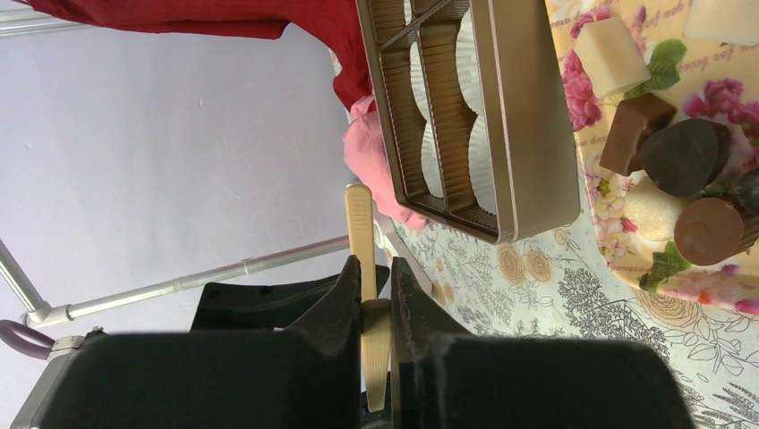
[request] Would a block dropped immediately to the image-left of the chocolate located at 643,115 crowd the space between the chocolate located at 643,115 and the white paper cup located at 481,170?
[reply] Yes.
[request] Hooking the chocolate located at 643,115 and towing it leftward across the picture would take it which way, toward the centre or away from the centre?
[reply] Toward the centre.
[request] Which gripper side, right or left, should face away from the white paper cup located at 481,170 for a sideways push, as the camera sees it?
[reply] Left.
